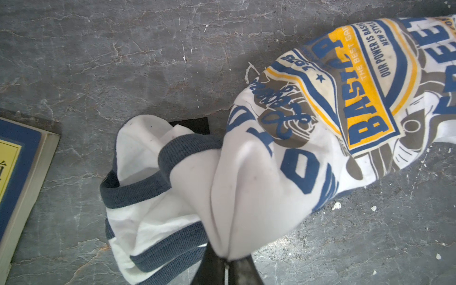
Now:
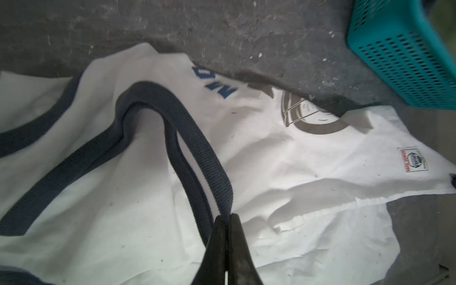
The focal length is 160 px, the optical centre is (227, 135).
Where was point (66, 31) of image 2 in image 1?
[190, 15]
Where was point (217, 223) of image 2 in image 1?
on the gripper
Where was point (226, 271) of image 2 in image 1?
on the gripper
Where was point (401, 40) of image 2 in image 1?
out of view
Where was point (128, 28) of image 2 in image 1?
[233, 9]
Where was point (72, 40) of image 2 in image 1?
[193, 21]
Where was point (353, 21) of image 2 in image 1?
out of view
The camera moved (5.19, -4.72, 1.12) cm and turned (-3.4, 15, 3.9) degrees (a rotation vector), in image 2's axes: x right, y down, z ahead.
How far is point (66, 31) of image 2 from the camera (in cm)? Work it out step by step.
Match in image 1: (190, 15)
Lens distortion: small, but non-square pixels can throw off triangulation
Depth by eye: about 14.9 cm
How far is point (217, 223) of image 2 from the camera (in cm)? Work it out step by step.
Match in image 1: it moves with the camera, so can't triangulate
Depth by eye: about 8.2 cm
